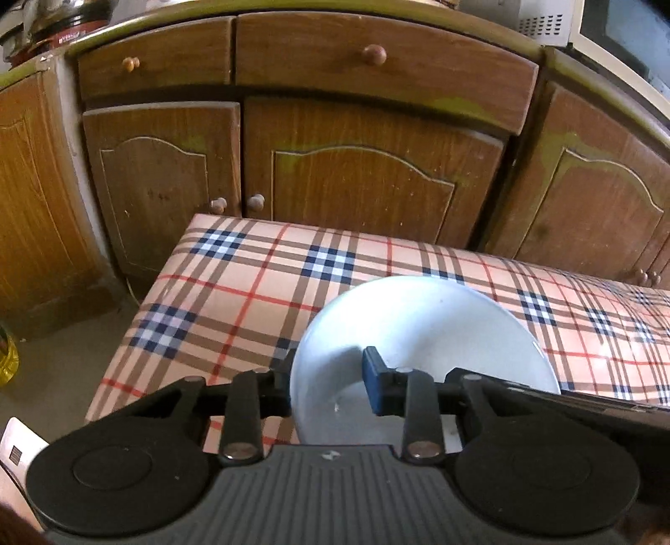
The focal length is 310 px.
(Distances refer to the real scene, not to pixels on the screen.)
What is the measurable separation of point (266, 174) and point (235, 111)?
0.353 ft

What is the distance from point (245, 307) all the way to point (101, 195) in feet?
1.846

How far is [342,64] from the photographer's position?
29.4cm

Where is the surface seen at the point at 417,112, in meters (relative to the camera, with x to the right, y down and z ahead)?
(0.104, -0.216, 0.336)

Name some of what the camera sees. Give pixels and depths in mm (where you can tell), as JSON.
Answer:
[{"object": "white bowl", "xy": [423, 336], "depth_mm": 172}, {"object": "plaid tablecloth", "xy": [251, 285], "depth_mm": 233}, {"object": "white card", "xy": [19, 451]}]

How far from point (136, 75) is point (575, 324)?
26.21 inches

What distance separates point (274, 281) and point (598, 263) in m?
0.530

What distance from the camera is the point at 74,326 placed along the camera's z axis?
650 mm

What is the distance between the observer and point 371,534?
0.124 feet

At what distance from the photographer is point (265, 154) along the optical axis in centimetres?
41.7

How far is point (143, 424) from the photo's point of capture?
0.201 feet

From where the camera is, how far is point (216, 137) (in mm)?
397

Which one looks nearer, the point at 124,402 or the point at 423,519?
the point at 423,519

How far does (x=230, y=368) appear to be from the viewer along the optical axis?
0.182 m

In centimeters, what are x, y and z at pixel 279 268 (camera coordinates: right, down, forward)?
(-4.4, -1.4, 24.9)

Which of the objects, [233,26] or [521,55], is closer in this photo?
[521,55]

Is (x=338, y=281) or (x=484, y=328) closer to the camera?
(x=484, y=328)

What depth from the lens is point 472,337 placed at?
0.162 m
